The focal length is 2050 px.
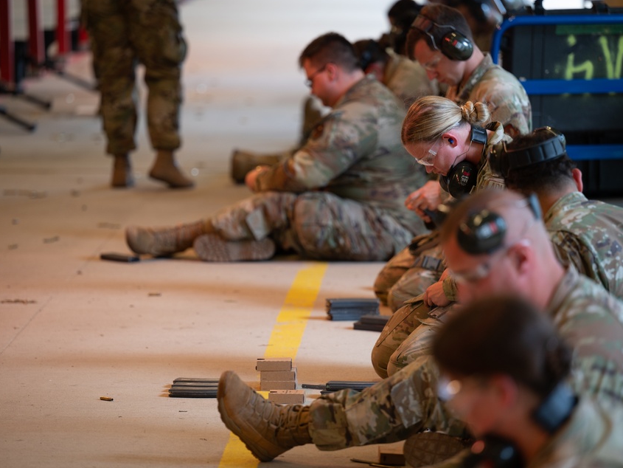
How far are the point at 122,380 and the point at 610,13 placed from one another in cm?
471

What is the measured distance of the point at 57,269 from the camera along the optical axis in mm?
13594

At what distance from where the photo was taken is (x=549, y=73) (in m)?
12.9

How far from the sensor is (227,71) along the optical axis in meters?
37.0

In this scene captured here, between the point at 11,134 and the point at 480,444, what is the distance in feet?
67.8

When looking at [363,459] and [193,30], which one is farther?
[193,30]

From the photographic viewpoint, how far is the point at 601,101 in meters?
13.1

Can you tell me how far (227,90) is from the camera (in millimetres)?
33002

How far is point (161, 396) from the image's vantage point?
29.1 ft

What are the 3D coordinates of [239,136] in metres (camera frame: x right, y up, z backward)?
(-0.88, 1.19, -24.84)

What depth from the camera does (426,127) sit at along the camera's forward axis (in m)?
8.17

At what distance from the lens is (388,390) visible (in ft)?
21.5

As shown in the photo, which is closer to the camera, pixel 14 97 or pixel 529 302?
pixel 529 302

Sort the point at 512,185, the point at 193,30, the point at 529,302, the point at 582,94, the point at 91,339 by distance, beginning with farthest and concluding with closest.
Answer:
the point at 193,30 → the point at 582,94 → the point at 91,339 → the point at 512,185 → the point at 529,302

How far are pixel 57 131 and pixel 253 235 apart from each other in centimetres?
1253

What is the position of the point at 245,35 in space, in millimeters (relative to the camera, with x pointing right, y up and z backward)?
(-1599, 4787, -49316)

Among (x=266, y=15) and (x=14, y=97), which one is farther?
(x=266, y=15)

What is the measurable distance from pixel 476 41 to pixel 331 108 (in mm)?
3188

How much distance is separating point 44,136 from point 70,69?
13.4 m

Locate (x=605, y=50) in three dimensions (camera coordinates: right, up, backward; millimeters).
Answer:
(1858, 1157, -12930)

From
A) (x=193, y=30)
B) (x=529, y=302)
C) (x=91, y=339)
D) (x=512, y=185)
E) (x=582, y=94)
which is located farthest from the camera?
(x=193, y=30)

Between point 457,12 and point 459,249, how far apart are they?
629 cm

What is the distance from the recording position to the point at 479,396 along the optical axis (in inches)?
171
